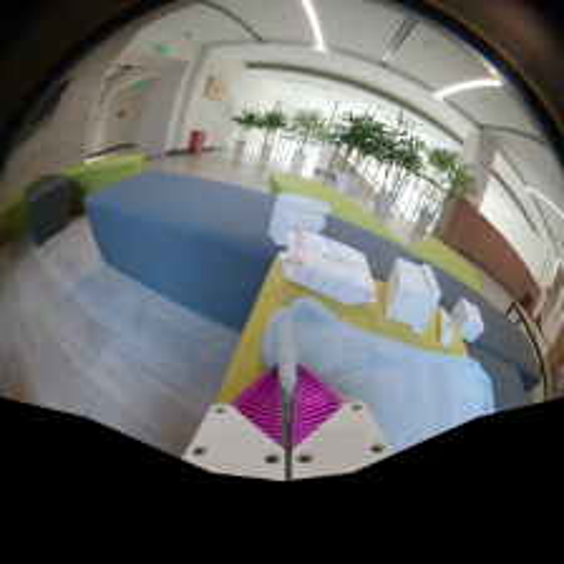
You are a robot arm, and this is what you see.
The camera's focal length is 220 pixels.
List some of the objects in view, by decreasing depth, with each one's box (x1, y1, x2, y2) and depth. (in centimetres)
1. potted green plant: [232, 108, 259, 156]; 506.6 cm
2. potted green plant: [257, 111, 287, 166]; 501.2 cm
3. potted green plant: [287, 111, 325, 171]; 482.6 cm
4. red fire extinguisher box: [189, 131, 206, 154]; 403.9 cm
5. potted green plant: [330, 113, 383, 194]; 304.2 cm
6. potted green plant: [375, 113, 426, 214]; 298.9 cm
7. potted green plant: [415, 149, 473, 232]; 291.6 cm
8. green upholstered bench: [269, 174, 405, 249]; 103.9 cm
9. green upholstered bench: [410, 237, 481, 292]; 102.2 cm
10. white tissue pack: [279, 229, 378, 305]; 30.9 cm
11. white box: [385, 259, 441, 332]; 28.0 cm

